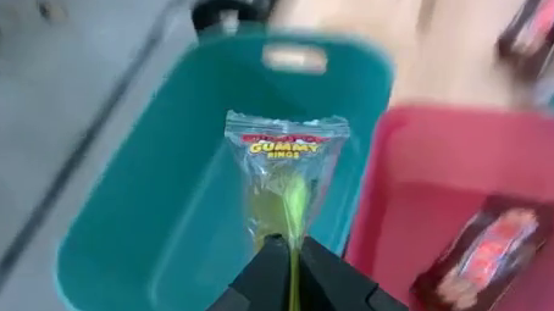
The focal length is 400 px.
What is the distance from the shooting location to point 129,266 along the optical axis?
24.9 centimetres

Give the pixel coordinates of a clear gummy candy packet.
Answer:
(286,168)

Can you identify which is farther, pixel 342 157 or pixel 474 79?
pixel 474 79

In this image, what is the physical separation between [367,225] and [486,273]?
0.063 meters

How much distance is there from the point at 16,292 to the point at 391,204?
149.1 cm

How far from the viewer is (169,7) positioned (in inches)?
82.46

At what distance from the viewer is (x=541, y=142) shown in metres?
0.221

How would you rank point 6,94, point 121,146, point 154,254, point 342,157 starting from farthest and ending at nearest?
point 6,94, point 342,157, point 154,254, point 121,146

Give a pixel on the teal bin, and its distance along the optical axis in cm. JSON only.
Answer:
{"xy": [169, 222], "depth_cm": 27.9}

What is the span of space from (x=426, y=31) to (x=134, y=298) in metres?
0.311

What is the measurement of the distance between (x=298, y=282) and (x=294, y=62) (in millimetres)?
215

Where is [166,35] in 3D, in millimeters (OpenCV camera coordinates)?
(-545, -585, 1957)

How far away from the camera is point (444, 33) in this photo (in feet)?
1.126

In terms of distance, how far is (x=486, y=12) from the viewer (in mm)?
346

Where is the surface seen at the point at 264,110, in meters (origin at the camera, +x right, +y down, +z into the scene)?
(-0.011, -0.036, 0.321)

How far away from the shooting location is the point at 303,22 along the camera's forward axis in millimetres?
390

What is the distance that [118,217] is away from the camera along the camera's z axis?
24.0 cm

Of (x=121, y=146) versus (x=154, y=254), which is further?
(x=154, y=254)

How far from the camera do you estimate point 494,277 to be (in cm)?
20.1
